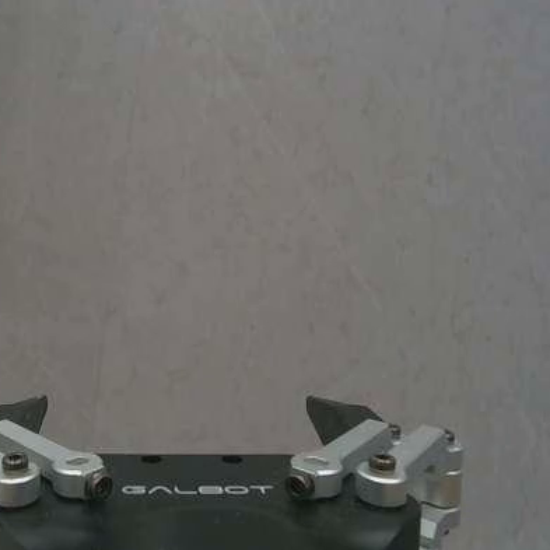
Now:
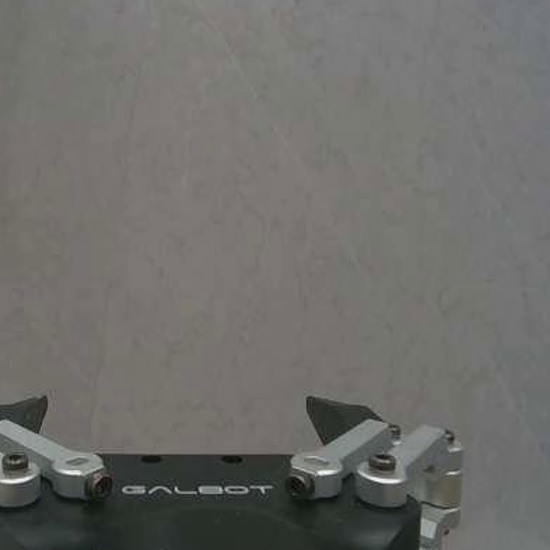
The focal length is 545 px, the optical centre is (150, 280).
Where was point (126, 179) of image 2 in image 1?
[124, 203]
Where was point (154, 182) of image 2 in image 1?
[153, 205]
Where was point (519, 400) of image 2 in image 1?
[538, 427]
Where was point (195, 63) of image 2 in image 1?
[195, 82]
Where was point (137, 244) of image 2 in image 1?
[136, 269]
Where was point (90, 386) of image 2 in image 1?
[87, 417]
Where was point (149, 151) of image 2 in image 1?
[147, 173]
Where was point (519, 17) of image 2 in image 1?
[533, 30]
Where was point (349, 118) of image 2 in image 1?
[355, 136]
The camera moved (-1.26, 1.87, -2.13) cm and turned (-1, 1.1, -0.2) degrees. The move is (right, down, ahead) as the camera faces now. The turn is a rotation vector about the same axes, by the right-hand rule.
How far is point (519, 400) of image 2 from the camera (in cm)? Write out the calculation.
Match in image 1: (538, 427)
Lens distortion: too large to triangulate
Estimated depth ≈ 78.7 cm
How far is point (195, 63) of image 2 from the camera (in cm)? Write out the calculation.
Match in image 1: (195, 82)
Lens distortion: small
Without the rotation = (195, 82) rotated by (1, -1.1, 0.2) degrees = (185, 72)
Disparity in x = 185 - 195 = -10 px
Pixels from centre = 185 - 150 = 35 px
Depth = (focal length × move right - pixels from centre × move ahead) / disparity = (545 × (-1.26) - 35 × (-2.13)) / (-10) = (-686.7 - (-74.55)) / (-10) = -612.15 / (-10) = 61.2 cm
